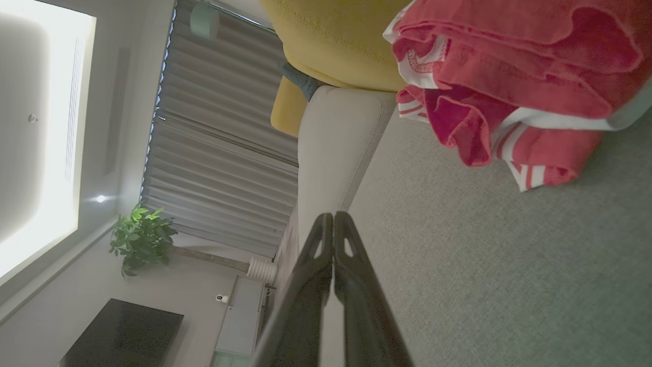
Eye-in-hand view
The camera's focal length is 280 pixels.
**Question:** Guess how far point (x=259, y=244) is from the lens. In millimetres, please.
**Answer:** 4322mm

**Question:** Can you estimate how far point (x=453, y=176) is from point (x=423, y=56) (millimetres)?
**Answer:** 91mm

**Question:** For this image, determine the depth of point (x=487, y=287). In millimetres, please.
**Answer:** 161mm

